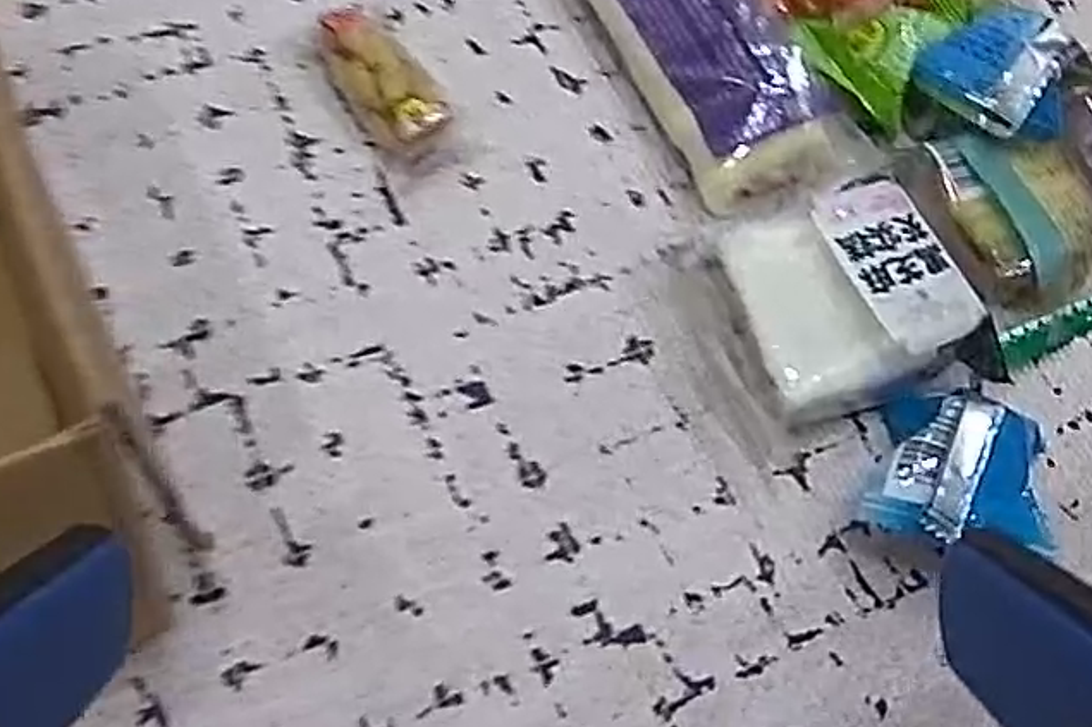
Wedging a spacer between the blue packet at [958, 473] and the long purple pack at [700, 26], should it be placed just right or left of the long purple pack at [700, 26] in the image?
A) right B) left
A)
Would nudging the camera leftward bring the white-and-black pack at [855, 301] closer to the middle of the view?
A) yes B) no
B)
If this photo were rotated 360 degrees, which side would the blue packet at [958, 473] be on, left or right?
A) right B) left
A)
